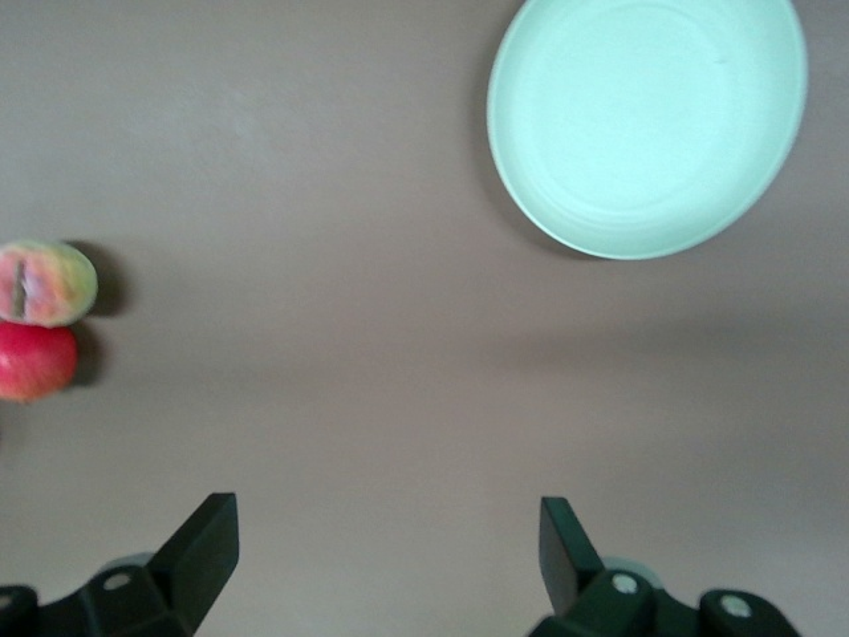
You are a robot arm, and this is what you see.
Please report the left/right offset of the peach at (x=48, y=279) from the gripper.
left: 0.301 m
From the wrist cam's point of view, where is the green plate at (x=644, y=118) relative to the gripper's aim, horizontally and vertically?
right: 0.183 m and up: 0.190 m
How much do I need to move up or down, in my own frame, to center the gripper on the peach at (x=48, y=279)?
up: 0.064 m
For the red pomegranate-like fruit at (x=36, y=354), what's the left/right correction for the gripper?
left: 0.333 m
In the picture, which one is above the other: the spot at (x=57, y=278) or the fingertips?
the spot at (x=57, y=278)
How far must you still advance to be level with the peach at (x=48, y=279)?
0.269 m
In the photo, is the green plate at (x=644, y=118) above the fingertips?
yes
